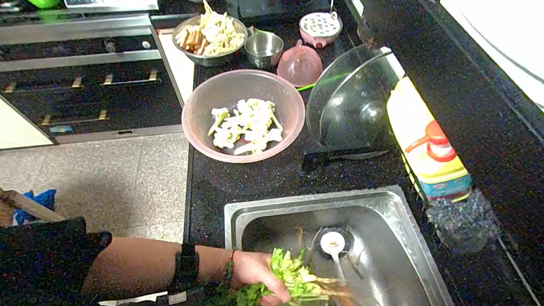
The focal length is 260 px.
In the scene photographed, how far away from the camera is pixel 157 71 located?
130.5cm

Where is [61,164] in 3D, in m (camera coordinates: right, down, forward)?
(-1.330, 0.072, 1.599)

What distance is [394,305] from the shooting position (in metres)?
0.67

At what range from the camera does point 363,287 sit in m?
0.69

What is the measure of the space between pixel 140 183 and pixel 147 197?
0.12 m

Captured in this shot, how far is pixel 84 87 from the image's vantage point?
51.46 inches

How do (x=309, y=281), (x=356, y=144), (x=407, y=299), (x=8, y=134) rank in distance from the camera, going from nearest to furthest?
(x=309, y=281) < (x=356, y=144) < (x=407, y=299) < (x=8, y=134)

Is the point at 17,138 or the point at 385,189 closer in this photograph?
the point at 385,189

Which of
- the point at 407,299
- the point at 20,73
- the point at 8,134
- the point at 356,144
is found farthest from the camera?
the point at 8,134

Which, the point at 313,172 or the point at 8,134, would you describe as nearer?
the point at 313,172

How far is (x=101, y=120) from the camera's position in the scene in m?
1.53

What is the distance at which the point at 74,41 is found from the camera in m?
1.12

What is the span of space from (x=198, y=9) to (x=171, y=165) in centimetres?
89.0

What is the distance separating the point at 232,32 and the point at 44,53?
3.038ft

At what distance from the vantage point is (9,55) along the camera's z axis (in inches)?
45.47

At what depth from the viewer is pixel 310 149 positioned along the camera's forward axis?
25.31 inches

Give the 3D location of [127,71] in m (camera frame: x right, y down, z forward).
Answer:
(-0.725, -0.409, 1.279)

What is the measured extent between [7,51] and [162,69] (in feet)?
2.18

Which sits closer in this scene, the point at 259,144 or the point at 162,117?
the point at 259,144

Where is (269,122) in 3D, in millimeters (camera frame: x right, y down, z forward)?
(-9, -84, 713)

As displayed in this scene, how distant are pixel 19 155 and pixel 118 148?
620mm

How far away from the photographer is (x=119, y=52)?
117.5 cm

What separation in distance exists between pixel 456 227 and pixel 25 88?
72.30 inches
